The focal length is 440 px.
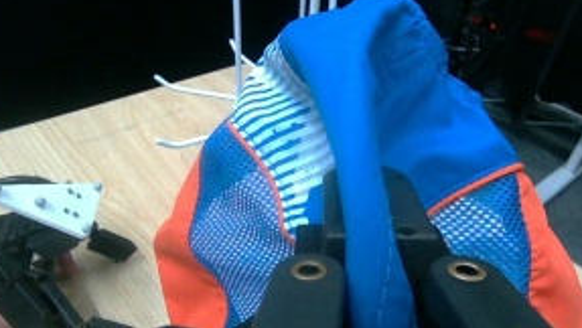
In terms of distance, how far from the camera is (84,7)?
144.7cm

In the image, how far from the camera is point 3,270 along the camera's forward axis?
32.0cm

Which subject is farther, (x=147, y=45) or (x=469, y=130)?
(x=147, y=45)

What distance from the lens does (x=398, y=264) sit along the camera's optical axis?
0.078 m

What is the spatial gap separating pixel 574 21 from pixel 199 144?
1.463 meters

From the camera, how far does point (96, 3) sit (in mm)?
1464

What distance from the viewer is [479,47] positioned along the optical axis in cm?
199.8

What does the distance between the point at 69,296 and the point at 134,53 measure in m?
1.379

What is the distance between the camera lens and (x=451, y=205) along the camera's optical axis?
0.127m

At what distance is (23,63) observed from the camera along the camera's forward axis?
143.7cm

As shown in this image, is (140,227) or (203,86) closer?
(140,227)

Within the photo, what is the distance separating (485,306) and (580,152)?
6.036ft

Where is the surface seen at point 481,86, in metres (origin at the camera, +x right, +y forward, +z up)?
(0.924, 2.095, 0.378)

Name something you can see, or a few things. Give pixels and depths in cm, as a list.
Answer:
- cap (366, 142): 9.0 cm

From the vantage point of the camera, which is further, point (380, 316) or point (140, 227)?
point (140, 227)

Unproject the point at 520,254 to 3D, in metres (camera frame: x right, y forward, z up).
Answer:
(0.061, 0.112, -0.024)

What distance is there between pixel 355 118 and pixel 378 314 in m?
0.040

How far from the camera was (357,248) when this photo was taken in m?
0.080
